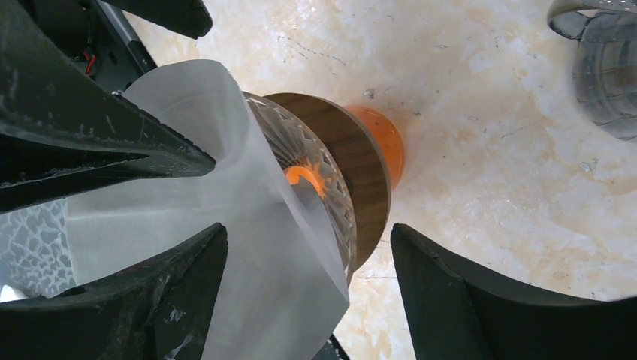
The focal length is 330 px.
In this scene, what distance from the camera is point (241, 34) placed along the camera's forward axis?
30.4 centimetres

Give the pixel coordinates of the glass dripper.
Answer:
(309,173)

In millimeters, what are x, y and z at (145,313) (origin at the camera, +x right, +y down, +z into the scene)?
(-41, 31, 77)

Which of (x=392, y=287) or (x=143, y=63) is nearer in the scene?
(x=392, y=287)

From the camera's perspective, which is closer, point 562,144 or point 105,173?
point 105,173

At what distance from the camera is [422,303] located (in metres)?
0.108

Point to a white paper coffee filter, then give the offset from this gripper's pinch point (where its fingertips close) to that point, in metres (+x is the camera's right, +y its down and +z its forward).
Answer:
(226,217), offset (-0.032, -0.007, -0.022)

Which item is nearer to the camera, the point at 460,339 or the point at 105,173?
the point at 460,339

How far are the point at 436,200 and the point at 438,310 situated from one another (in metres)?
0.194

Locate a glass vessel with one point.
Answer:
(601, 67)

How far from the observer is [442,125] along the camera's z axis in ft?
0.861

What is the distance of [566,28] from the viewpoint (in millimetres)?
203

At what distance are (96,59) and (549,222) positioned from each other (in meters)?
0.469

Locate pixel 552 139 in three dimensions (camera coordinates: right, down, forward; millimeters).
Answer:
(174, -32, 239)

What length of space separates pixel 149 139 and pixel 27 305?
5.0 cm

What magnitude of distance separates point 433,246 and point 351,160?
2.11 inches

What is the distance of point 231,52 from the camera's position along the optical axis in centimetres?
31.1

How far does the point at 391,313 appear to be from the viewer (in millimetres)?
311

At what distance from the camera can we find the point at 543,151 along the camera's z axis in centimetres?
24.3

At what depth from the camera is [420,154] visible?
0.273 meters
